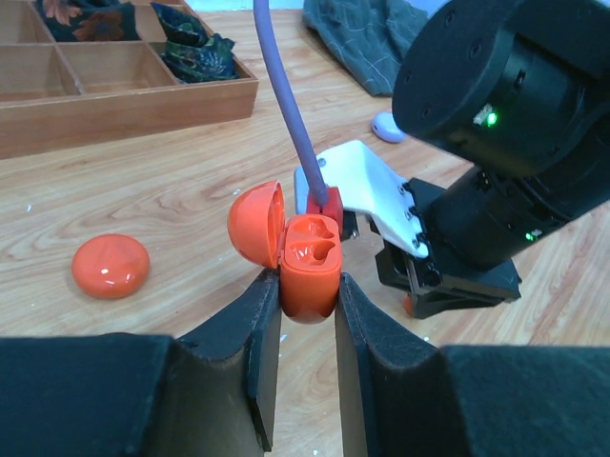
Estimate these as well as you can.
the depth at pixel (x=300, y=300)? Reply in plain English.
That's 4.7 inches.
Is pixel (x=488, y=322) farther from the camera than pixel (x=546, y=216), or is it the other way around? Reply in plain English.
pixel (x=488, y=322)
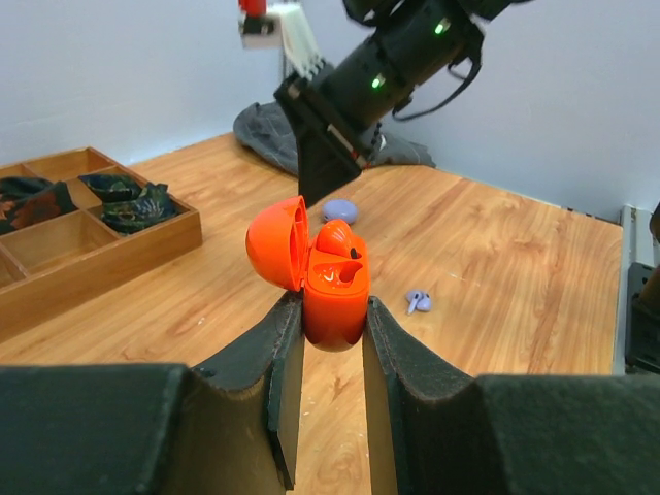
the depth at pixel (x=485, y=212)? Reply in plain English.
That's 24.5 inches.
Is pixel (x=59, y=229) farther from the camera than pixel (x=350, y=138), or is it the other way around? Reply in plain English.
pixel (x=59, y=229)
